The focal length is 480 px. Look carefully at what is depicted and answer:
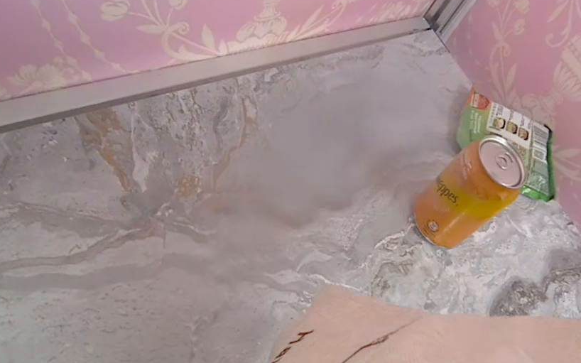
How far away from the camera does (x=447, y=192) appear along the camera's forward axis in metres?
0.44

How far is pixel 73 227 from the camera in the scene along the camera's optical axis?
39.3 centimetres

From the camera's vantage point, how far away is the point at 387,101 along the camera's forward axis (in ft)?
1.89

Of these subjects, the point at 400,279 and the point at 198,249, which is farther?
the point at 400,279

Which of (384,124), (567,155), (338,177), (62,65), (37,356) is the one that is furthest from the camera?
(567,155)

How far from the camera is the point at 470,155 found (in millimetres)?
416

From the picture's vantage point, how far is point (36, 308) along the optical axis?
356 millimetres

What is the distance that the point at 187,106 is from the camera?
480 millimetres

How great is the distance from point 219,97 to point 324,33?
0.642 feet

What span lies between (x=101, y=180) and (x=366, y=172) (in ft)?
0.82

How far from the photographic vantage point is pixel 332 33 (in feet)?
2.06

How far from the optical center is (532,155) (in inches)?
22.92

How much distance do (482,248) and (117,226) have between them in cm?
36.7

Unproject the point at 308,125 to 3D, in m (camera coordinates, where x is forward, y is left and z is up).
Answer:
(0.518, -0.024, 0.055)

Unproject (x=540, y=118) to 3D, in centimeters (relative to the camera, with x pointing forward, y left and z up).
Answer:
(65.6, -36.7, 8.7)

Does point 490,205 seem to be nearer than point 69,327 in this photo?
No

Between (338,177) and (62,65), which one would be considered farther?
(338,177)

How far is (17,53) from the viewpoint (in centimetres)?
41.6

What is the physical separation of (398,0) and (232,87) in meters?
0.29

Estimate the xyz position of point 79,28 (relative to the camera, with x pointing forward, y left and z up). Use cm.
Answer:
(42.6, 16.2, 11.3)

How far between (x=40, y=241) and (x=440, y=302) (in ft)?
1.13

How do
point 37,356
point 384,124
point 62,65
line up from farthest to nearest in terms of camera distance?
point 384,124
point 62,65
point 37,356

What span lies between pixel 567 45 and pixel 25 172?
2.035 ft
